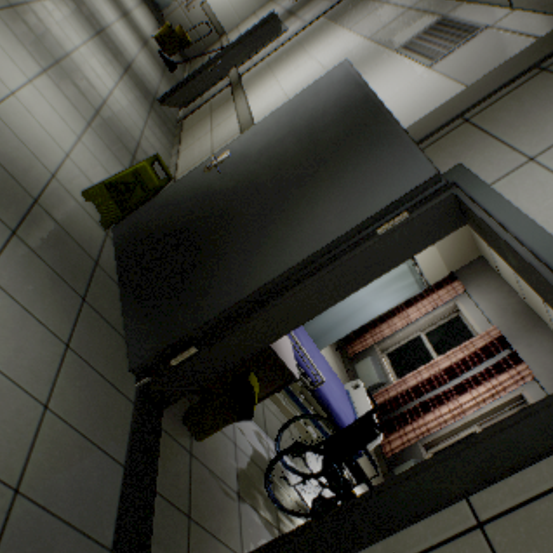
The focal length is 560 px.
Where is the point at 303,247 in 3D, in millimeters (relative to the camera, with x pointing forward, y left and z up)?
(3108, -156, 128)

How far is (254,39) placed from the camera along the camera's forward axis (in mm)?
8826

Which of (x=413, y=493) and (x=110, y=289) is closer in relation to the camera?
(x=413, y=493)

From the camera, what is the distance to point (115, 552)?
2.22m

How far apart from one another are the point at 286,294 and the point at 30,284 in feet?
4.35

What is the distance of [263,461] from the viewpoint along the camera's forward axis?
4262 mm

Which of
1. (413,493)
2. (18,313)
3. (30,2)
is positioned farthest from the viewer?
(30,2)

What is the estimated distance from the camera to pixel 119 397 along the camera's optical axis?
304cm

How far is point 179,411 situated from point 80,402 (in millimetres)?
940

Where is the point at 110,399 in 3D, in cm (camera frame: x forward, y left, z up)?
(296, 88, -67)

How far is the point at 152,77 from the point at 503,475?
9.22m

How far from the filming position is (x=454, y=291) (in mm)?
10155

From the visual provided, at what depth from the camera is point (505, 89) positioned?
347 centimetres

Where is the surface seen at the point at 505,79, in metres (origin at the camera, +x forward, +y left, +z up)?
(3.51, -1.37, 1.13)

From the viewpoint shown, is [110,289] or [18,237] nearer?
[18,237]

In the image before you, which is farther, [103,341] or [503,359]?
[503,359]

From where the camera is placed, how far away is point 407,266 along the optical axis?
5.92 metres

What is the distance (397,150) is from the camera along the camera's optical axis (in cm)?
318

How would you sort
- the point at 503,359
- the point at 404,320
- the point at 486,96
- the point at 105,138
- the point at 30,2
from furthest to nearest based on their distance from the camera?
1. the point at 404,320
2. the point at 503,359
3. the point at 30,2
4. the point at 105,138
5. the point at 486,96

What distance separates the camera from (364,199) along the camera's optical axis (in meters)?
3.09

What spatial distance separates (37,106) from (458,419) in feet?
21.1

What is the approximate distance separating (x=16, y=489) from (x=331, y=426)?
2.87m

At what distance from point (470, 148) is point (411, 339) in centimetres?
750
